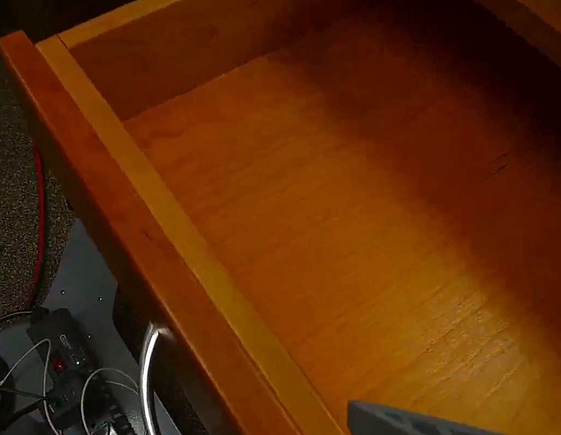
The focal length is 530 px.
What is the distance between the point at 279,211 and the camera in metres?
0.325

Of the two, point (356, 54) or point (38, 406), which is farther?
point (38, 406)

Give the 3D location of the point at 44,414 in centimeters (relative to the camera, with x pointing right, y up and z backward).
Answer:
(-26.8, -22.7, -55.7)

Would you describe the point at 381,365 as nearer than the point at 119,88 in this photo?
Yes

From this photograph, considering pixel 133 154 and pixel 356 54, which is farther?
pixel 356 54

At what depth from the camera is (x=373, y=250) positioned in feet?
1.039

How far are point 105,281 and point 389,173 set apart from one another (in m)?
0.510

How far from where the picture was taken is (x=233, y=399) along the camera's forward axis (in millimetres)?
185

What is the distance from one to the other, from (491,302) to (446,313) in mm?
28

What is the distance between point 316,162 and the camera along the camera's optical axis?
0.348m

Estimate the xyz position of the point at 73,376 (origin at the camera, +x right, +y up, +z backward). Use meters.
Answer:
(-0.240, -0.187, -0.583)

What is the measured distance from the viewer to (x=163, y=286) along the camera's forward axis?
205 mm

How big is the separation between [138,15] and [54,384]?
503 millimetres

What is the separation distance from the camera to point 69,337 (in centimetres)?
64.1

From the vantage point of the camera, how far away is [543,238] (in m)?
0.335

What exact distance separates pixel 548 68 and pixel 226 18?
0.807ft

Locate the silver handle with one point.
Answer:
(149, 410)

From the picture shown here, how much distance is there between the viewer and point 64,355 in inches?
24.54
